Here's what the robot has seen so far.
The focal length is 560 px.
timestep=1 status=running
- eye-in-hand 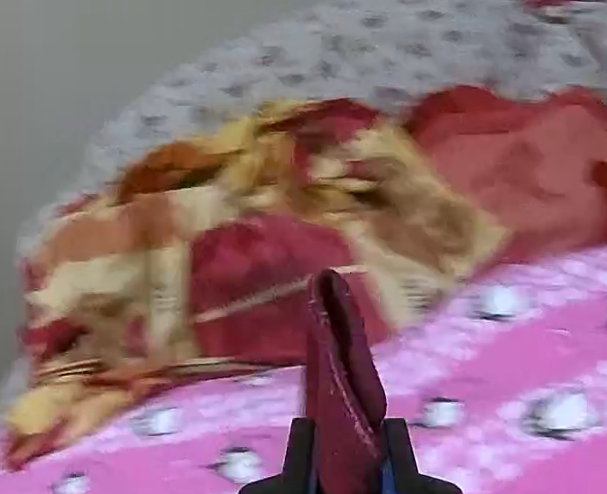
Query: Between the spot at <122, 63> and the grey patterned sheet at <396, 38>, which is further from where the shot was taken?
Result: spot at <122, 63>
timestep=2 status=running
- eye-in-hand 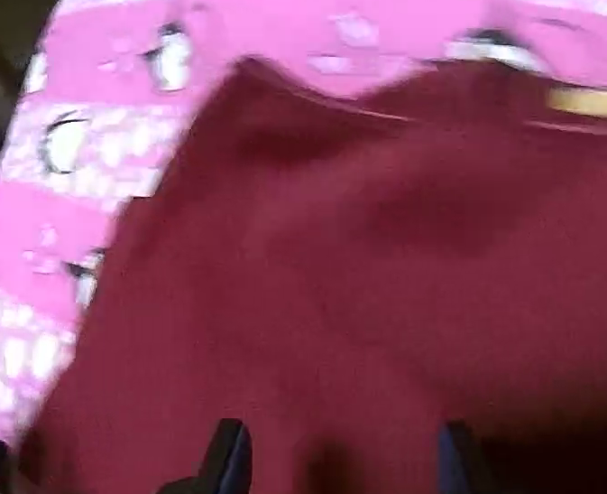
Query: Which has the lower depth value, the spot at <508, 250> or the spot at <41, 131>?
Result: spot at <508, 250>
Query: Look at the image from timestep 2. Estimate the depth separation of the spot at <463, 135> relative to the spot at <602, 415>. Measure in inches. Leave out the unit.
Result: 2.5
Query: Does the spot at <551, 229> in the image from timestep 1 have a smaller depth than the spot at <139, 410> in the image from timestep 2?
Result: No
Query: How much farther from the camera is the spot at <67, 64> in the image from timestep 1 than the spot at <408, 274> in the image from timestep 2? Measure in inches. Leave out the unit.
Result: 39.7
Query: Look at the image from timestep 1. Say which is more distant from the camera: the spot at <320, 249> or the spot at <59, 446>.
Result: spot at <320, 249>
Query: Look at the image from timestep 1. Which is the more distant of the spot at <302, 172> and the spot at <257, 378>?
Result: spot at <302, 172>
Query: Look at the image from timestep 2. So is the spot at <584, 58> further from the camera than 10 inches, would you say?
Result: No
